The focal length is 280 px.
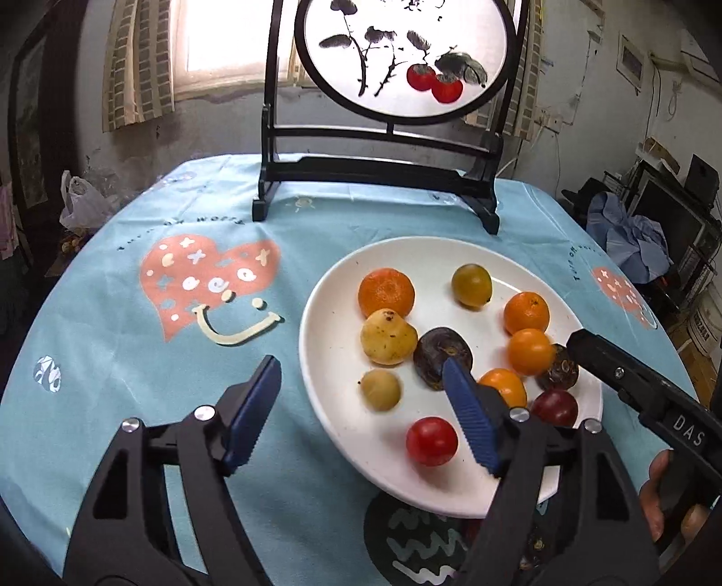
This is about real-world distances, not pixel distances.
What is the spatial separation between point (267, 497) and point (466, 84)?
0.474 m

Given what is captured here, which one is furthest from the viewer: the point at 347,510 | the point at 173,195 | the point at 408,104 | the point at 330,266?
the point at 173,195

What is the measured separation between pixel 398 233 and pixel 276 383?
0.870 ft

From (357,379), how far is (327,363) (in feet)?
0.078

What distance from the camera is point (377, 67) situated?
289mm

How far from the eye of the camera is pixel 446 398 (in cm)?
17.9

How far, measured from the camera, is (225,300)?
0.725ft

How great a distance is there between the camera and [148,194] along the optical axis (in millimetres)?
354

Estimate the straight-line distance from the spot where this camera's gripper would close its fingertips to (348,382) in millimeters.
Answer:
58

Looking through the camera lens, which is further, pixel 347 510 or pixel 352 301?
pixel 352 301

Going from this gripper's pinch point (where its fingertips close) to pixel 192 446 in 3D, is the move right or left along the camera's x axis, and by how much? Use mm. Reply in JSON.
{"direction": "left", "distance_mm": 44}

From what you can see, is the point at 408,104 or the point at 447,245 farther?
the point at 408,104

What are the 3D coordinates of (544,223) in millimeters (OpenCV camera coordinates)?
(344, -116, 428)

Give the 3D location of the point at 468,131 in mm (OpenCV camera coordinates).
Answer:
(408, -589, 886)

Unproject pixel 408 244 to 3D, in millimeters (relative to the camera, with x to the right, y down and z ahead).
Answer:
(47, -41, 273)

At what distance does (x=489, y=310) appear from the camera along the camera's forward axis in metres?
0.249

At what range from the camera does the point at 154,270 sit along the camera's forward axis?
8.82 inches

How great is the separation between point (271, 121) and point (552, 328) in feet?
1.379

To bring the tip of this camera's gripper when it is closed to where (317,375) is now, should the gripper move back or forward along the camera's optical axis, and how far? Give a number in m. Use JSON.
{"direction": "forward", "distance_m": 0.029}

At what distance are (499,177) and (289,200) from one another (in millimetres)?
929

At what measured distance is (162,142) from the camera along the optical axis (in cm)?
78.5

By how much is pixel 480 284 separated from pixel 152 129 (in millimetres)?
1241

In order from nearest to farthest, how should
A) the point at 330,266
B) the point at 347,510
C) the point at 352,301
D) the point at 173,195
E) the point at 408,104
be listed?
the point at 347,510, the point at 352,301, the point at 330,266, the point at 408,104, the point at 173,195

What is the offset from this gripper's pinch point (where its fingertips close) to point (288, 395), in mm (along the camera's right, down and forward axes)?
(-48, 38, 40)

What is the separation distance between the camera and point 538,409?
0.144 m

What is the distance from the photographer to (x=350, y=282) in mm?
233

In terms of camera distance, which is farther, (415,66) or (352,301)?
(415,66)
